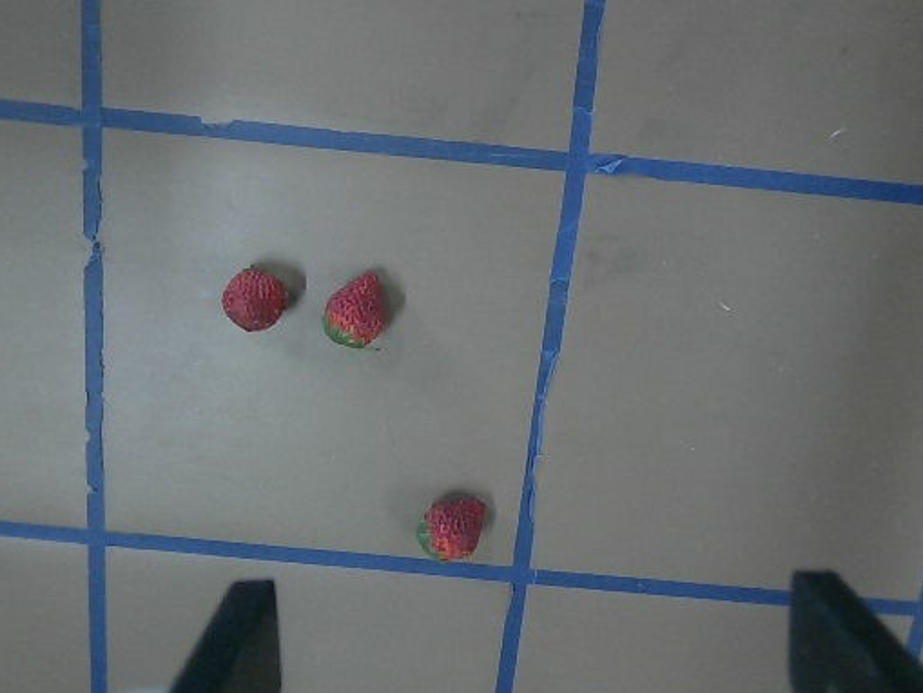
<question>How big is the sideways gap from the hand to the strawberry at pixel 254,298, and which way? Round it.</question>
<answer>left: 12cm</answer>
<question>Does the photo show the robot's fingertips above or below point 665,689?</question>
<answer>above</answer>
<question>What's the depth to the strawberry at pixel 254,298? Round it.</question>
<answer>41cm</answer>
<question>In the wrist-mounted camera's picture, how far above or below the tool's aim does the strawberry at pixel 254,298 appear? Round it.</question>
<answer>up: 3cm</answer>
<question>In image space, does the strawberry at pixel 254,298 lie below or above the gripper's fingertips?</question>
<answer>above</answer>
